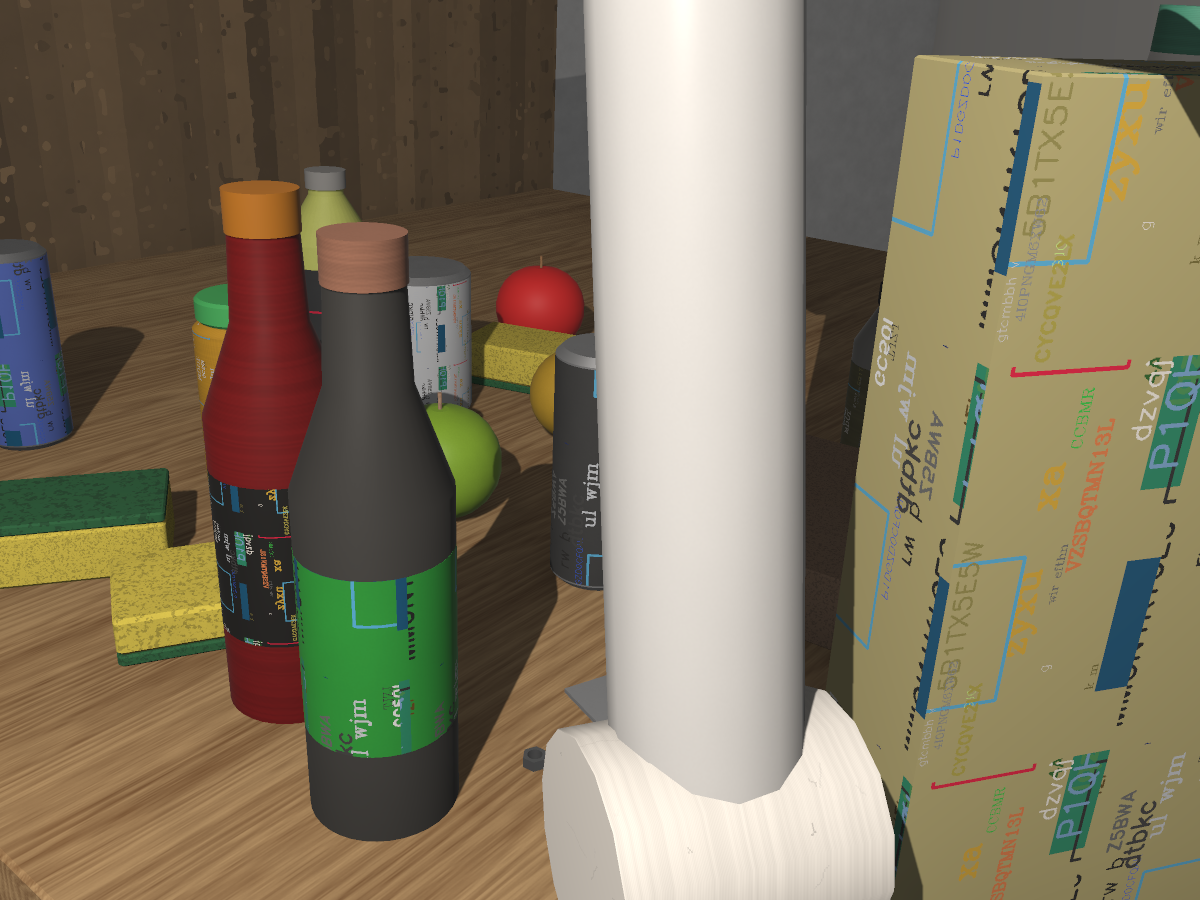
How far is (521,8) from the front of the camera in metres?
1.61

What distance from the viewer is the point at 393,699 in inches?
16.30

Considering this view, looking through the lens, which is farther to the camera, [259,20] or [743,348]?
[259,20]

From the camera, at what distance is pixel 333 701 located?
0.41m

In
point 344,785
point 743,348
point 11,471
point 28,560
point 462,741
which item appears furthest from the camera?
point 11,471

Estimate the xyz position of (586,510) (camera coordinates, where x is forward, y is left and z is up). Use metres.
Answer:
(0.600, 0.007, -0.032)

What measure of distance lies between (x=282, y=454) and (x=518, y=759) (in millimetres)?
164

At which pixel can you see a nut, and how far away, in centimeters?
(534,758), 48.7 centimeters

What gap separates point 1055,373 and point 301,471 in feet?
0.81

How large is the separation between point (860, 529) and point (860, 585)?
1.9 cm

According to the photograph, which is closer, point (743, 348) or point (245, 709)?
point (743, 348)

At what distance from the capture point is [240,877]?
41.8cm

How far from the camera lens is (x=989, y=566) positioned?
32.6 cm

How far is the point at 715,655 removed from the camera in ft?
0.83

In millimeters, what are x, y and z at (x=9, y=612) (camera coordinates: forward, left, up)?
(578, 302, -83)

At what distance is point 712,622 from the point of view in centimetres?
25.1

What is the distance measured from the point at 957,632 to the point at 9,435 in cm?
65.7

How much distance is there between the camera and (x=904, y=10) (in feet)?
11.22
